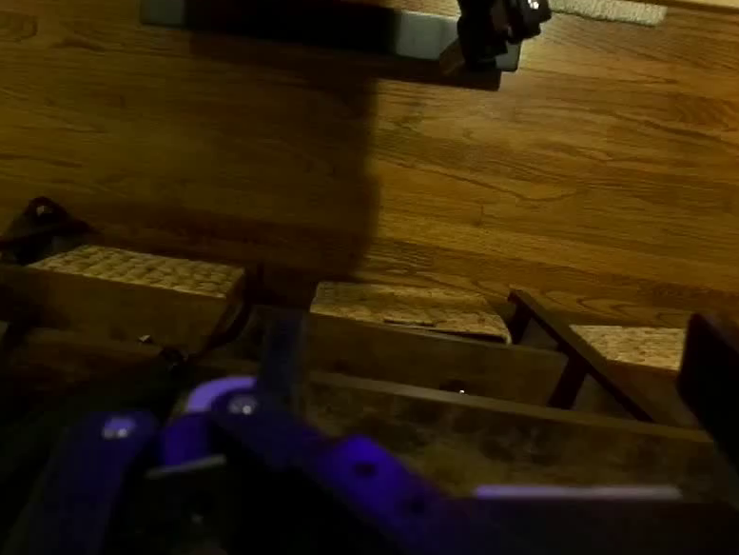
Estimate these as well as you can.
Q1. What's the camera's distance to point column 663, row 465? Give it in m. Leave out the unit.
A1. 0.64

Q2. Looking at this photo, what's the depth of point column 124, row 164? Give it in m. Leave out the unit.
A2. 1.34

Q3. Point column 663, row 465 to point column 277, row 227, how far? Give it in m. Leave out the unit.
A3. 0.89

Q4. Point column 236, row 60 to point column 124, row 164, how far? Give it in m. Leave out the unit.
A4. 0.29

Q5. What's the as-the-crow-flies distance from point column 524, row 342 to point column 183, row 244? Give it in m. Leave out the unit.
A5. 0.68

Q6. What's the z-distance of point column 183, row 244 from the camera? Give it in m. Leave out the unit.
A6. 1.37

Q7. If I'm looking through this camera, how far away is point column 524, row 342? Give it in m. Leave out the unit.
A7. 1.21

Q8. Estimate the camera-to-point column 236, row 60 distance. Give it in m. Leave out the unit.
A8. 1.31

